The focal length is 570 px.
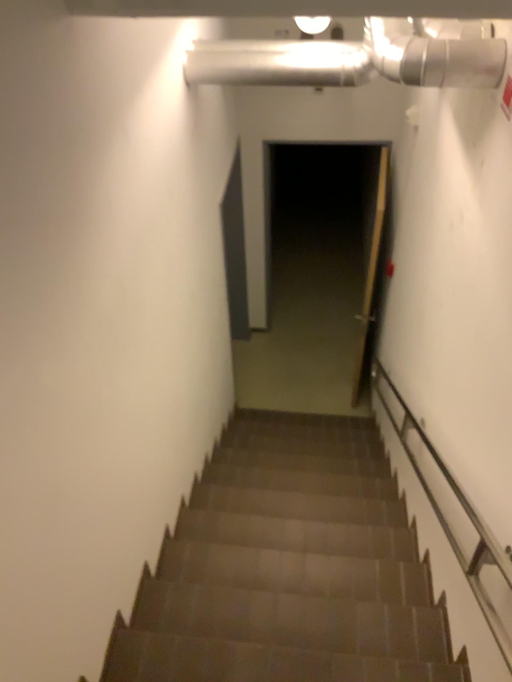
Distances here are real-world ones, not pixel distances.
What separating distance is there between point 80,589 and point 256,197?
3.64 m

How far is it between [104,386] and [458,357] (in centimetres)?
132

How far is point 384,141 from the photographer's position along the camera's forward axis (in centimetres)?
440

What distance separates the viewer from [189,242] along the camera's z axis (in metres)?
2.81

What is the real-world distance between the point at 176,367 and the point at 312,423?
2.10 m

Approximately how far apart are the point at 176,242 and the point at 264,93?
2183mm

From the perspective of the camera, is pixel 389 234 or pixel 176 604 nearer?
pixel 176 604

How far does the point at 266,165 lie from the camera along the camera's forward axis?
4.78 m

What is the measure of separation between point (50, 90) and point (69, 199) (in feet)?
0.85

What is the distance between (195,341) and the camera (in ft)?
9.88

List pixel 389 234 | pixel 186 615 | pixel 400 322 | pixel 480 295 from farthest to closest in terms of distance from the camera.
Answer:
pixel 389 234 > pixel 400 322 > pixel 186 615 > pixel 480 295

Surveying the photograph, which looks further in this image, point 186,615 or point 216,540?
point 216,540

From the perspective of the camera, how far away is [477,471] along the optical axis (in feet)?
6.00

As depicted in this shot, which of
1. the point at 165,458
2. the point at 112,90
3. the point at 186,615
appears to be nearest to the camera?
the point at 112,90

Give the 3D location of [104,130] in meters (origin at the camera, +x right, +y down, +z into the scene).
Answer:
(-0.44, -0.59, 1.67)

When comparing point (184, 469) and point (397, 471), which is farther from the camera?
point (397, 471)

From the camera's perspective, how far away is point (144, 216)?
83.0 inches

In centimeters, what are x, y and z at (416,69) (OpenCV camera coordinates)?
(52, -85, 185)

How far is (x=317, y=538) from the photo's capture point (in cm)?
278

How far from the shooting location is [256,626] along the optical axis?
210cm

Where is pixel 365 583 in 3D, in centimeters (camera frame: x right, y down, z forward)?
(47, 106, 243)

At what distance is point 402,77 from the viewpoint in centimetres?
189

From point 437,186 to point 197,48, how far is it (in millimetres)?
1321
